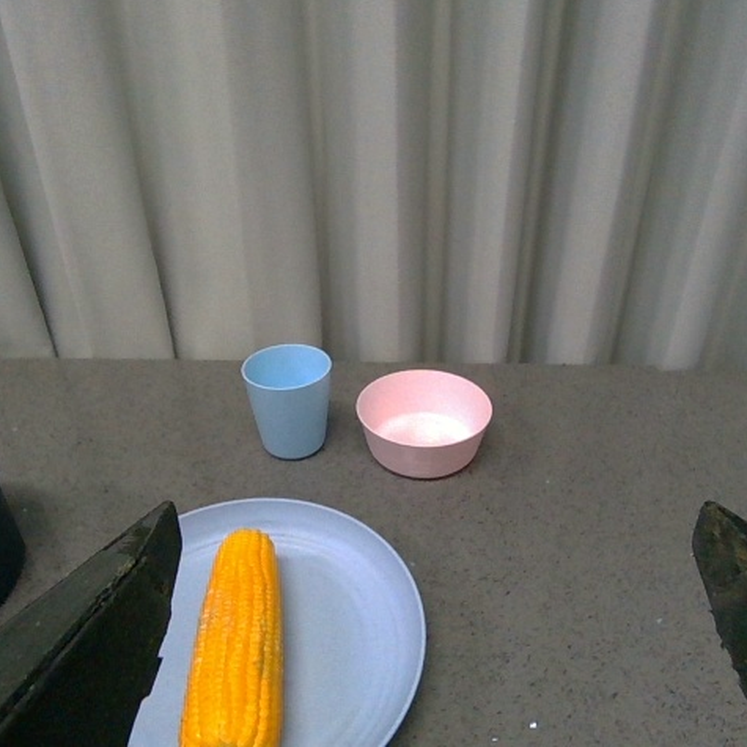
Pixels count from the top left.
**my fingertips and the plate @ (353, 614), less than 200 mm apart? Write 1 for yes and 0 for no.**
0

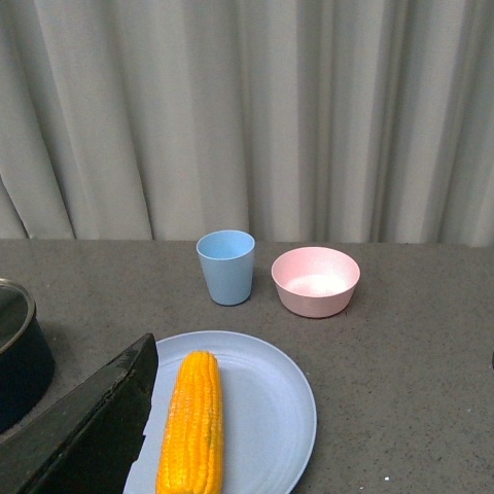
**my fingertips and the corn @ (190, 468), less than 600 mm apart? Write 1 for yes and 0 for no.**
1

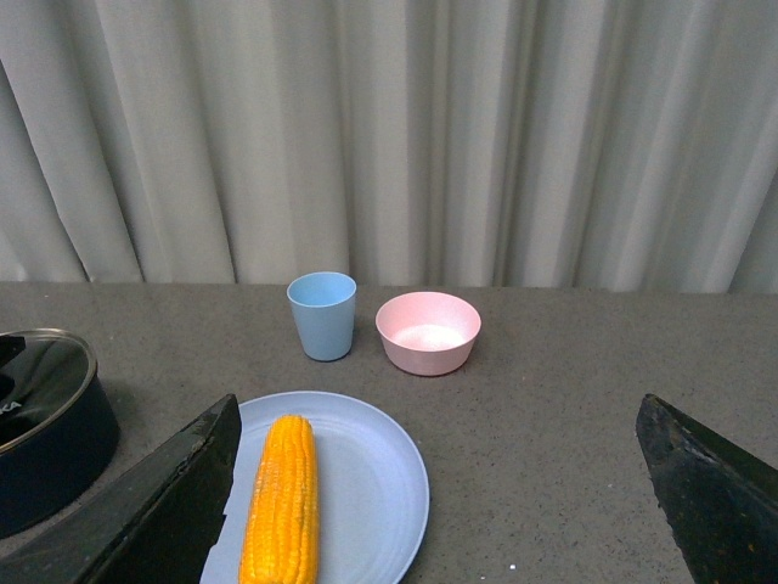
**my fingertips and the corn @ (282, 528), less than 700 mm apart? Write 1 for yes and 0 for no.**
1

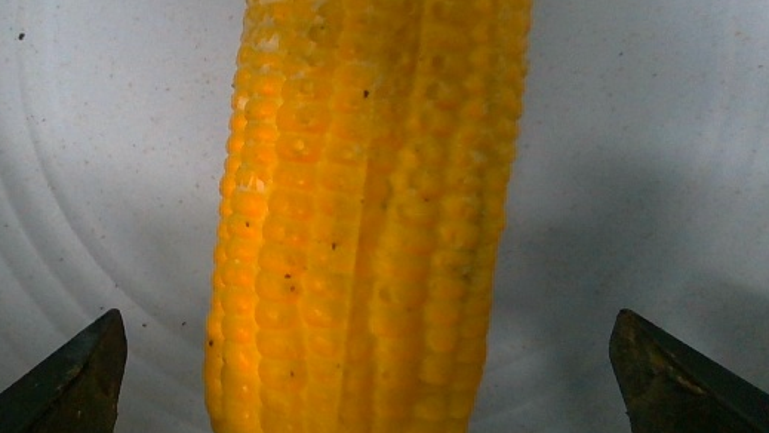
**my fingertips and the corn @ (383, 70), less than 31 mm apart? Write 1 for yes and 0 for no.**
0

